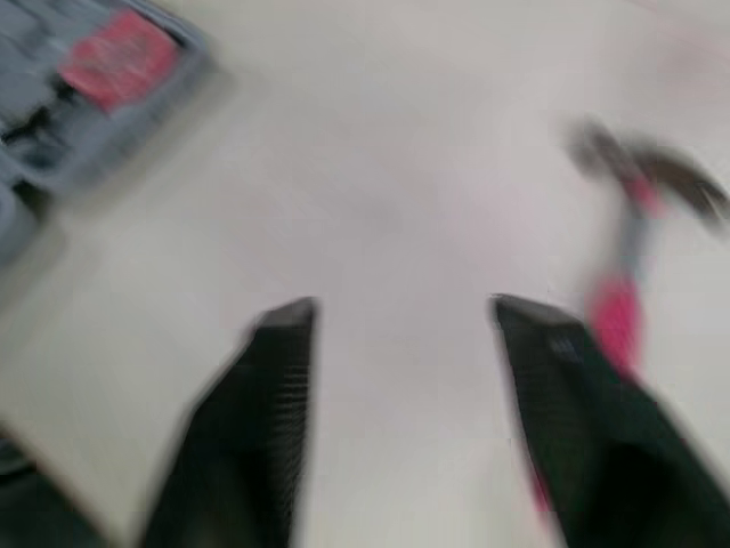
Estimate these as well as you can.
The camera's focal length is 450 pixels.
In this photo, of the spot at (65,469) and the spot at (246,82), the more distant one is the spot at (246,82).
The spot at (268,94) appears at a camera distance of 0.256 meters.
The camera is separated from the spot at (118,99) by 0.236 meters.
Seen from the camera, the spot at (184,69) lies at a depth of 0.245 meters.
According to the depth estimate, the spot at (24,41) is 0.268 meters from the camera.
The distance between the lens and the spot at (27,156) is 0.230 meters.
